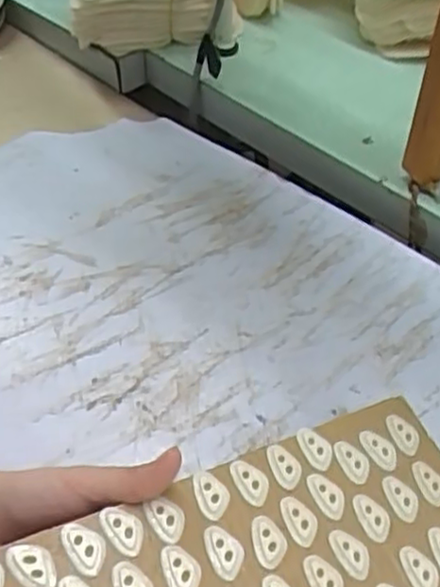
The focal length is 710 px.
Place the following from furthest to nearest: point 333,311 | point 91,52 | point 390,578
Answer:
point 91,52, point 333,311, point 390,578

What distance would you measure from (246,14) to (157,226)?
0.841 ft

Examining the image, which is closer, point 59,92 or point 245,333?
point 245,333

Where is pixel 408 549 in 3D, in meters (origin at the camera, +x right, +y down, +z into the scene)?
(0.095, 0.129, 0.348)

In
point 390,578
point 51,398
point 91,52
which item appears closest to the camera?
point 390,578

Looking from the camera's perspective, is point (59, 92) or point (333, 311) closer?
point (333, 311)

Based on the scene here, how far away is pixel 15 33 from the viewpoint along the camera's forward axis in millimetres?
729

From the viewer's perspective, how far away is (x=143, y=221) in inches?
21.85

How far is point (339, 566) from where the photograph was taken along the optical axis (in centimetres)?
33.6

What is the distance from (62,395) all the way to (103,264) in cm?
11.7

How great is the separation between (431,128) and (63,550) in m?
0.37

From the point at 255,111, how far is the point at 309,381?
263mm

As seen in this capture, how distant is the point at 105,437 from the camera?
0.43 m

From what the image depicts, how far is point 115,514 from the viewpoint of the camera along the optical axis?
0.33m

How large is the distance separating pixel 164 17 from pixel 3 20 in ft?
0.67

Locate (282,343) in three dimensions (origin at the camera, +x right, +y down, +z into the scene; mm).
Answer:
(43, 34, 480)

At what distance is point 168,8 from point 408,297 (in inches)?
12.90

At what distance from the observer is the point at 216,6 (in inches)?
23.85

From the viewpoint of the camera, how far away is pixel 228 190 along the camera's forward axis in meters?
0.58

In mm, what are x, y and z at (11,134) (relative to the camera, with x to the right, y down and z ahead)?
(-184, -140, 631)

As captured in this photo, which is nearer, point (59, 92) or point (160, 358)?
point (160, 358)

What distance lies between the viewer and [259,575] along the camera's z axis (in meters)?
0.33

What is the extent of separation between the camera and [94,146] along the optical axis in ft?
2.02
